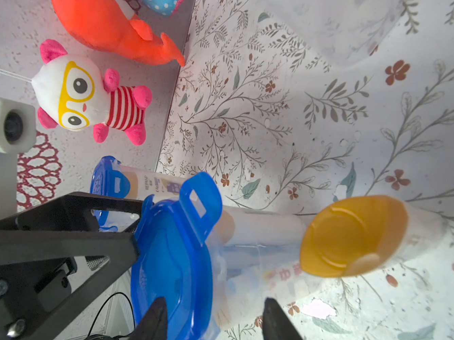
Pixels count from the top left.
The along-axis distance from the fingertips to the blue lid at column 171, row 270 works out to 29 millimeters.
The horizontal offset in the image from the tool tip to the blue lid at column 171, row 270 is 25 millimeters left.
